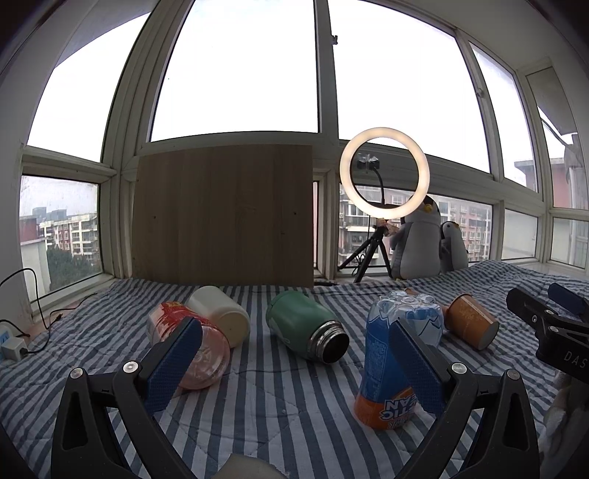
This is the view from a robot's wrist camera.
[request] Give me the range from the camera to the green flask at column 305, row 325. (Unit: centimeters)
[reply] 27
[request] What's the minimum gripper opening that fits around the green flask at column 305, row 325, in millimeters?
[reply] 72
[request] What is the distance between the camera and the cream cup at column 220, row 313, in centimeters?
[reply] 28
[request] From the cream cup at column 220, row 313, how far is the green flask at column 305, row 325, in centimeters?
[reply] 11
